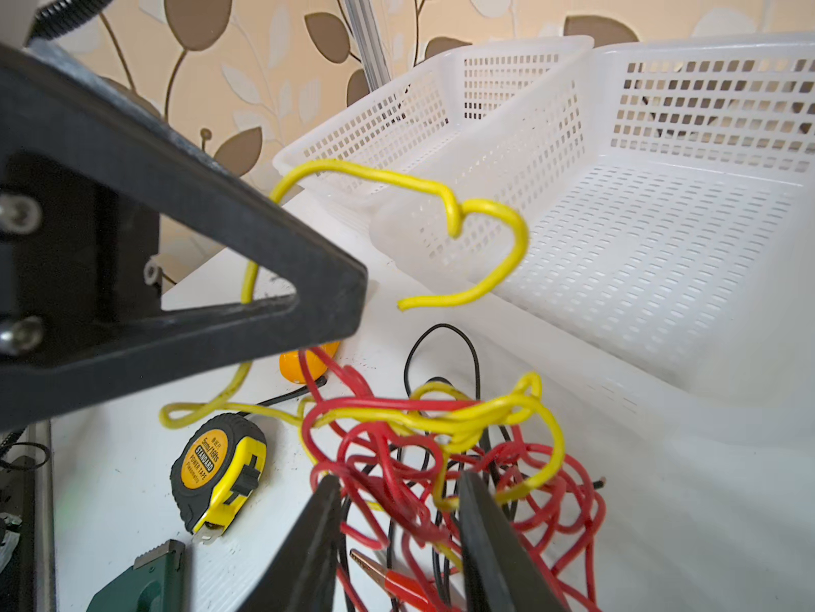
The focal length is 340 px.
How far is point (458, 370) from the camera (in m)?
0.29
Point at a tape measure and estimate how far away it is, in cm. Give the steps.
Position in the image: (215, 473)
Edge pixels: (183, 452), (247, 498)
Apparent span = √((247 − 183)² + (498 − 452)²) = 79 px
Real span ≈ 6.4 cm
Depth = focal length × real span ÷ apparent span = 340 × 6.4 ÷ 79 = 27.5 cm
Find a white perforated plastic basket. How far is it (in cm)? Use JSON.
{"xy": [680, 162], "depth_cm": 35.5}
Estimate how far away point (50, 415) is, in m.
0.07
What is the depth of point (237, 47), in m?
0.55
